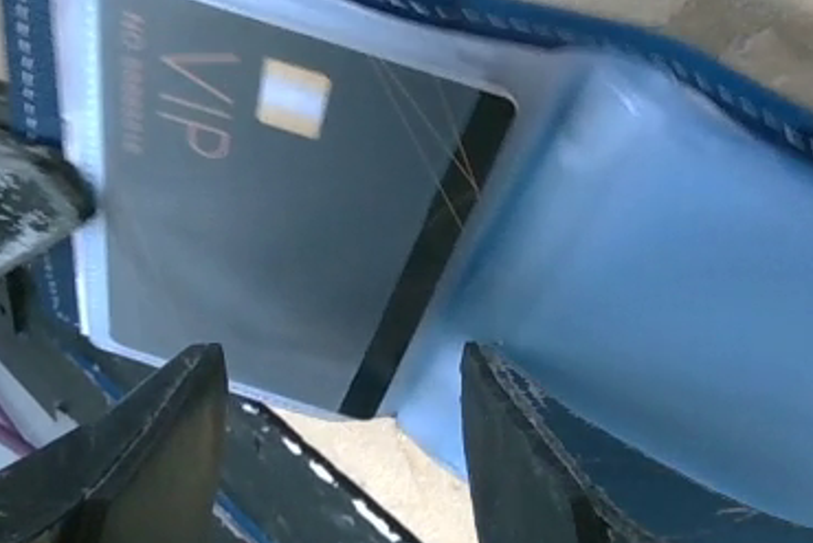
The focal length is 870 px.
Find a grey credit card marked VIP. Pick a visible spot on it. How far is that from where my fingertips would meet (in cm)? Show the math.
Where the fingertips would meet: at (338, 363), depth ≈ 14.9 cm
Grey credit card marked VIP: at (282, 163), depth ≈ 12.7 cm
Forward = object depth - fingertip depth = 12.7 - 14.9 = -2.2 cm
Right of the fingertips ≈ -0.8 cm
Down from the fingertips ≈ -3.2 cm
Total distance = √(forward² + right² + down²) = √((-2.2)² + (-0.8)² + (-3.2)²) = 4.0 cm
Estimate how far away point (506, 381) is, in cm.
12.1
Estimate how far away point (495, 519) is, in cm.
11.5
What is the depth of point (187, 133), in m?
0.125
